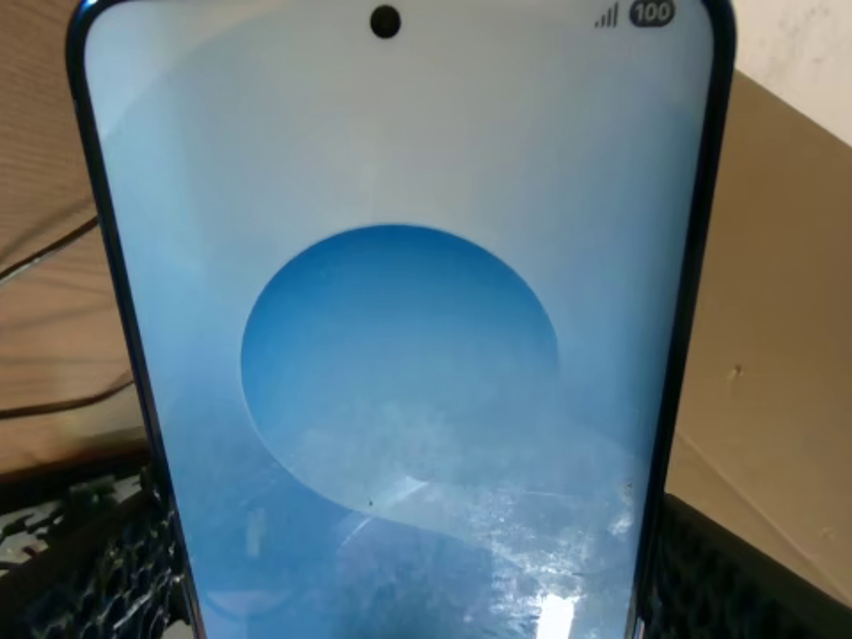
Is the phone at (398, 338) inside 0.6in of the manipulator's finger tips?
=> no
